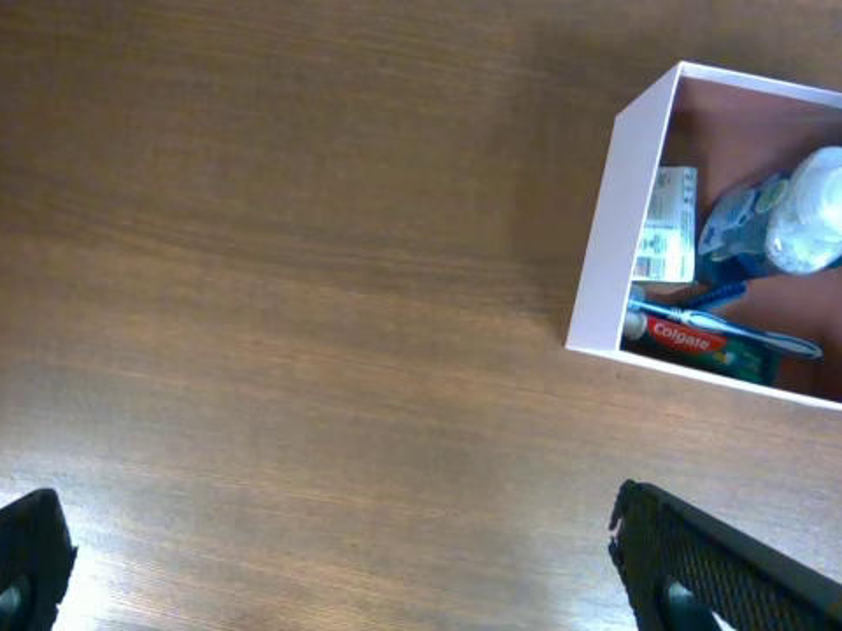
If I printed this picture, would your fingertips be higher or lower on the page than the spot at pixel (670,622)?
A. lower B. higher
B
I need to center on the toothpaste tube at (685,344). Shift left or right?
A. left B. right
B
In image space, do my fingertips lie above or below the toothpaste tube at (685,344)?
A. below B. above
A
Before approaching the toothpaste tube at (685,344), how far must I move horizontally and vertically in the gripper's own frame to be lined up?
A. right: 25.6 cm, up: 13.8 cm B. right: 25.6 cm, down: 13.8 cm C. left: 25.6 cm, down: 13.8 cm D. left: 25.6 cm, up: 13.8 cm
B
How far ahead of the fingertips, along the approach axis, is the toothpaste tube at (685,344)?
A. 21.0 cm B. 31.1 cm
B
